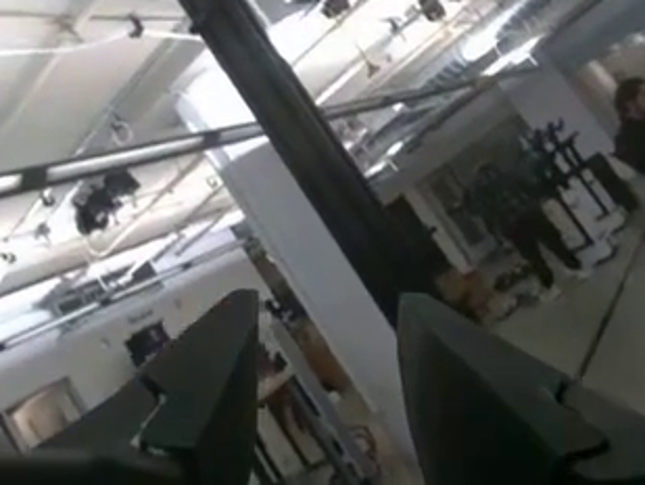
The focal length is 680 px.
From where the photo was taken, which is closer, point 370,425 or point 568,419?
point 568,419

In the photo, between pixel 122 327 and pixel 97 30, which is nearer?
pixel 97 30

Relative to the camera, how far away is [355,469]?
14.551ft

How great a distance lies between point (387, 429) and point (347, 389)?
1.568 feet

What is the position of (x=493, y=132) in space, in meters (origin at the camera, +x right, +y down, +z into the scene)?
(1.224, -0.797, 4.970)

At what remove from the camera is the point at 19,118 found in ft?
12.04

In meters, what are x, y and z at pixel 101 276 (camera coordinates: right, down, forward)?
(-1.742, 0.270, 5.210)

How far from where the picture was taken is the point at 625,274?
486.0cm

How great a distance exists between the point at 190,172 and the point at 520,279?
257.8 centimetres

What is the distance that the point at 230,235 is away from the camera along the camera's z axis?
213.82 inches

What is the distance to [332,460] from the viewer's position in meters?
4.46

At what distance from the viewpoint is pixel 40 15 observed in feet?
10.06

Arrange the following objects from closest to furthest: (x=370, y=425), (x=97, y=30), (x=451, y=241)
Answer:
1. (x=97, y=30)
2. (x=370, y=425)
3. (x=451, y=241)

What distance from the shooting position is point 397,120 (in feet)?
17.04

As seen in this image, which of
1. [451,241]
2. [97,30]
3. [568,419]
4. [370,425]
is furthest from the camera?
[451,241]

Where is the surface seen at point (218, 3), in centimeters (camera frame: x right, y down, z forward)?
(-8.0, -18.2, 50.1)

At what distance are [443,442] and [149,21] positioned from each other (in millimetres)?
3966

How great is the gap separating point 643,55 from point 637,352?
185.6cm

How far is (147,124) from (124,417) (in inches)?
179.81

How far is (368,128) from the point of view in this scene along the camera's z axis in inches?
206.51

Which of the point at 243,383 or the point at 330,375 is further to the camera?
the point at 330,375

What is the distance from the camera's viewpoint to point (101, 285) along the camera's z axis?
5.21 meters

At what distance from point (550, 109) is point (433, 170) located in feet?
3.00
